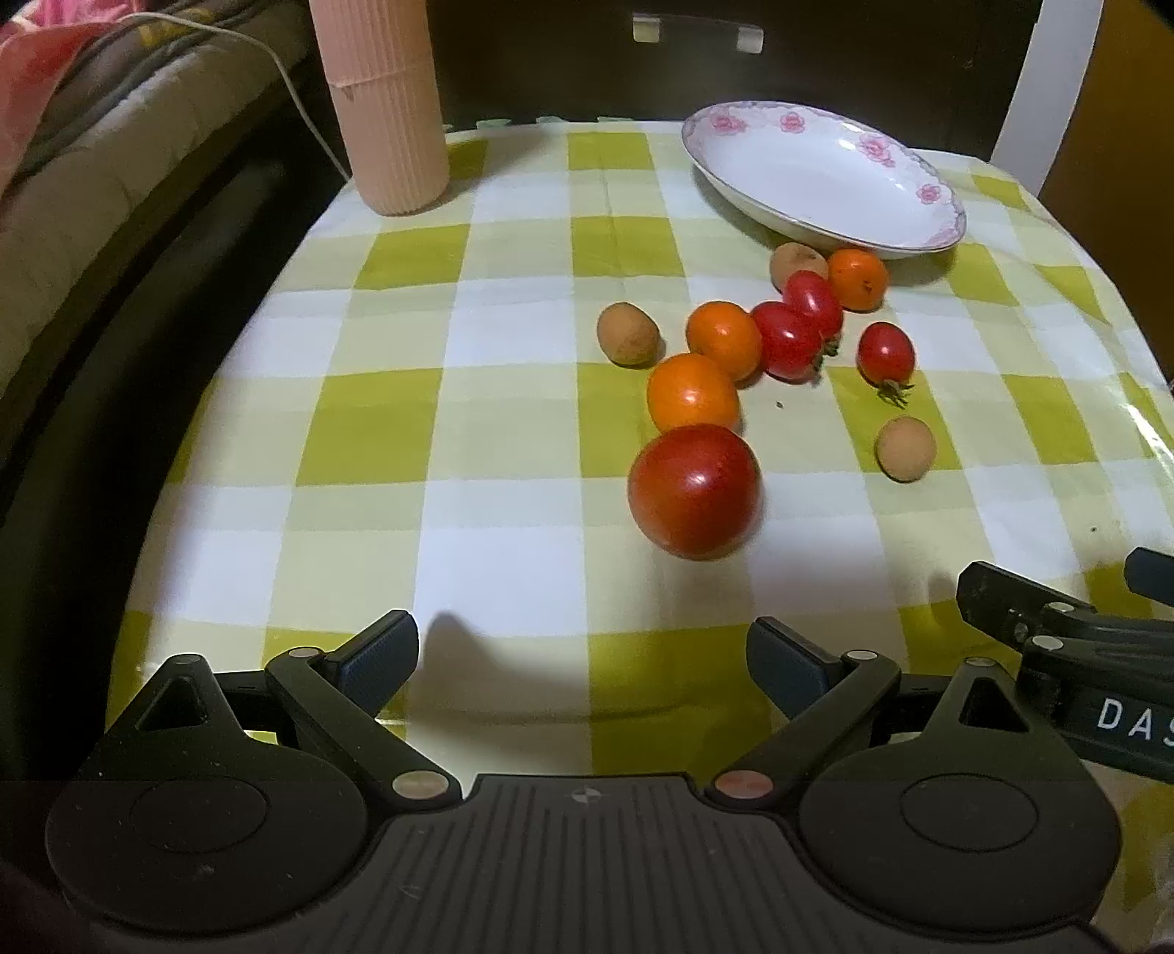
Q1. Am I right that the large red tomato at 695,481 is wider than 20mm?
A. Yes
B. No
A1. A.

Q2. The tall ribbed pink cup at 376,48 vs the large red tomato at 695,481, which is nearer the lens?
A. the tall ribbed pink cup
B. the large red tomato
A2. B.

